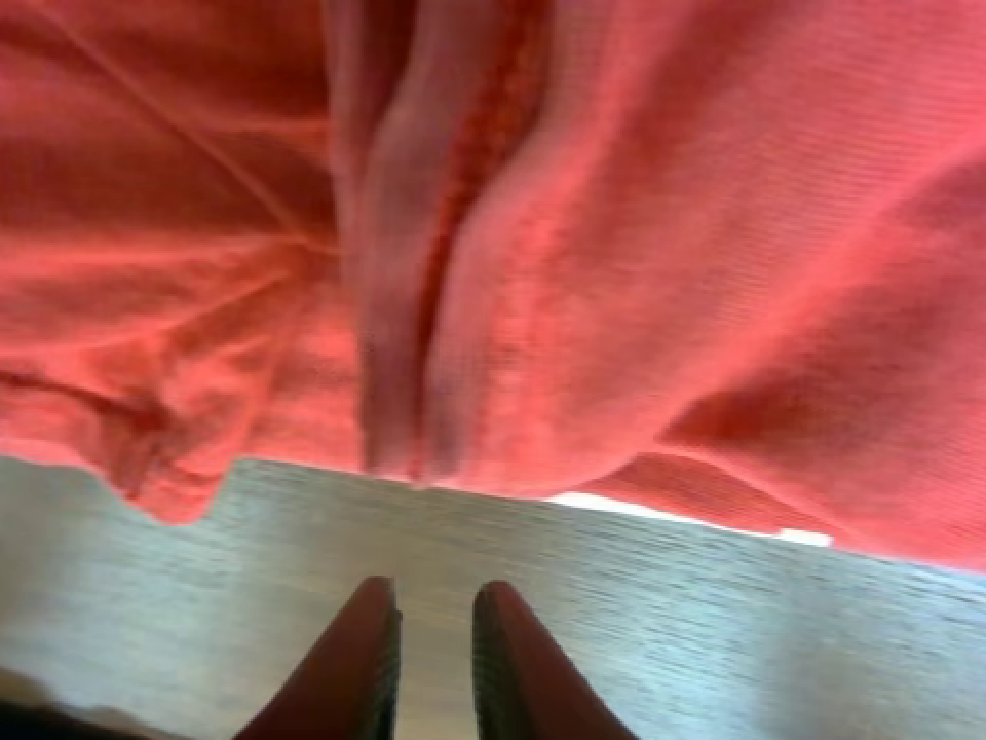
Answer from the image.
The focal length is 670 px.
[request] Does aligning the hand with the fabric at (683, 237) involve moving right? Format: JSON
[reply] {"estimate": true}
[request] Still short of the fabric at (683, 237) after the jaws advance 0.43 inches straight ahead? Format: JSON
[reply] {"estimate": true}
[request] In the wrist cam view, is the fabric at (683, 237) up or down from where the gripper points, and by how much, in inches? Format: JSON Count up as positive.
[reply] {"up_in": 1.9}
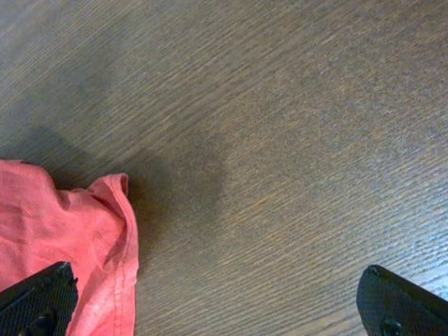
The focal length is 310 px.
[request] Does aligning the hand with the fabric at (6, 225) involve moving right? Format: JSON
[reply] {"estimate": false}
[request] Still short of the fabric after the jaws advance 10 inches straight ahead? Format: JSON
[reply] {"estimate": false}
